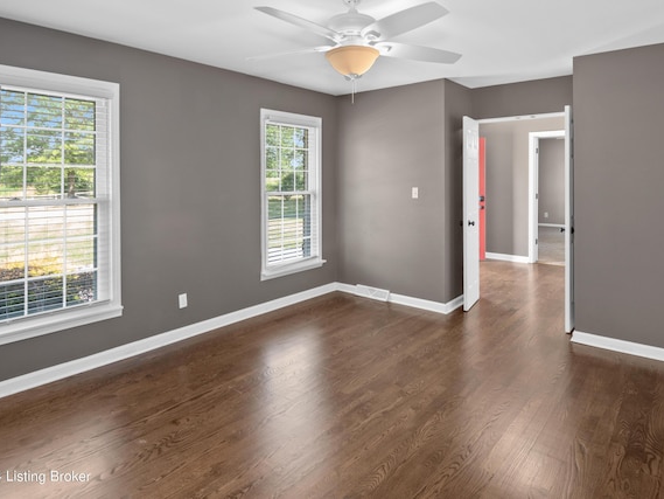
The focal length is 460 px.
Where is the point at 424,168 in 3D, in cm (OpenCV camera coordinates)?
(100, -87, 499)

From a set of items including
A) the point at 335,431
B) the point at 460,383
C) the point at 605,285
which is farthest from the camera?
the point at 605,285

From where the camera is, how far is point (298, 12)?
9.41 feet

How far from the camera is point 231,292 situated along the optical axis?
4.58m

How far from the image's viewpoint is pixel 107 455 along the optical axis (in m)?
2.37

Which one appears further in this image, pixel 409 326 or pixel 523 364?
pixel 409 326

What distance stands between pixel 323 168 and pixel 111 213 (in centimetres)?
268

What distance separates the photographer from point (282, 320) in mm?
4677

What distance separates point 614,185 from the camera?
377 centimetres

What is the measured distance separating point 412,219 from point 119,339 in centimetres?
315

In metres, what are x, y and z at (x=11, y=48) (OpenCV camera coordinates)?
(-2.06, -1.29, 2.97)

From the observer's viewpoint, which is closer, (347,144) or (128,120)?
(128,120)

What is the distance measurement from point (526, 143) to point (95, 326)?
7.14 m

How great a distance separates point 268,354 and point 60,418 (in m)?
1.50

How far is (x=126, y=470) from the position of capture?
2248mm

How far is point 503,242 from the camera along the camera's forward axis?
26.9 feet

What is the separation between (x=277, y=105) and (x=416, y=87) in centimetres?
149

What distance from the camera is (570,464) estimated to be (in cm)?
228

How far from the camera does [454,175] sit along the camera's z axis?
5.05 metres

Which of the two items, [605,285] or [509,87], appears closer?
[605,285]

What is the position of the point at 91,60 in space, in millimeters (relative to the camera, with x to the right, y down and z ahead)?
(-1756, -1381, 3383)

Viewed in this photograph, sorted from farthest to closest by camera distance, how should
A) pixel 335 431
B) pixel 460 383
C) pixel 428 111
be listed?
1. pixel 428 111
2. pixel 460 383
3. pixel 335 431

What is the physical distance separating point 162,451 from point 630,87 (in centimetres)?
417
